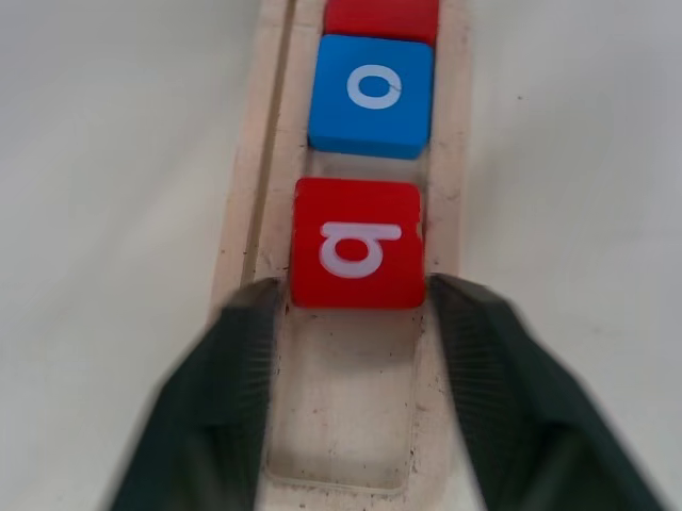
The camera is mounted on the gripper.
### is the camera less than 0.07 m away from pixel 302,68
no

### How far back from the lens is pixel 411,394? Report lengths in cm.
about 9.9 cm

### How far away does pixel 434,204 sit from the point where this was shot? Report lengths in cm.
about 11.0 cm

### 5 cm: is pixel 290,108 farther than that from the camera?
yes

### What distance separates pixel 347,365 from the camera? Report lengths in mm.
about 105 mm

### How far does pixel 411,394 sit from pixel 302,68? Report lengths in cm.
about 9.2 cm

